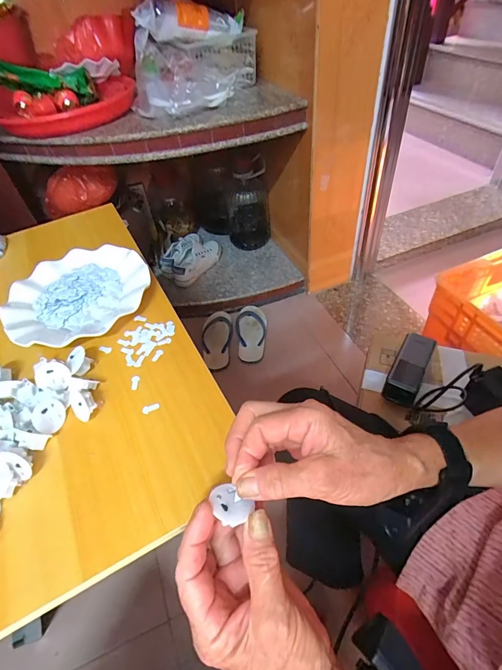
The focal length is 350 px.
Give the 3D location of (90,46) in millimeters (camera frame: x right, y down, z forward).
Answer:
(-458, -823, 1001)

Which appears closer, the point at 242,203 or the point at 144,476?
the point at 144,476

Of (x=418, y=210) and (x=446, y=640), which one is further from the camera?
(x=418, y=210)

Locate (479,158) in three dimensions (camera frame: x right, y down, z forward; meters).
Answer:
(1.088, -0.839, 1.668)

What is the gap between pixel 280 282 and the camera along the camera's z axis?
4.008 feet

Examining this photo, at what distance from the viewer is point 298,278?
123.4 cm

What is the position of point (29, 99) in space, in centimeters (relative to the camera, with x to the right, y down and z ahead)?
(-54.4, -57.9, 86.2)

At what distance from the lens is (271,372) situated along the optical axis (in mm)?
1038

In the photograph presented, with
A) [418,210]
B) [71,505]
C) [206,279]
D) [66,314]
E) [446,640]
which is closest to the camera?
[71,505]

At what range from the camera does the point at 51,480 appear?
313 mm

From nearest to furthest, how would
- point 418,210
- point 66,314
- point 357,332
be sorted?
point 66,314
point 357,332
point 418,210

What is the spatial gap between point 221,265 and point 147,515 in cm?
113.8

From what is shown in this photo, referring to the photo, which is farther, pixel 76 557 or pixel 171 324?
pixel 171 324

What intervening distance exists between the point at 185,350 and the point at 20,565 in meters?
0.23

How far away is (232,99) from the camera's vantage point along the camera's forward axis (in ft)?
2.91

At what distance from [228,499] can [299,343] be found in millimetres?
865

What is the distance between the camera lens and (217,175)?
49.79 inches

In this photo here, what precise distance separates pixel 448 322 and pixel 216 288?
2.400 ft

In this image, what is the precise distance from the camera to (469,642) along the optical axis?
318mm

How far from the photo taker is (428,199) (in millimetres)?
1893

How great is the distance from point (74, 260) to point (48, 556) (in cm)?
38.5

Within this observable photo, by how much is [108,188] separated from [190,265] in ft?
1.16

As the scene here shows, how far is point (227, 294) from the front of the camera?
1215 mm
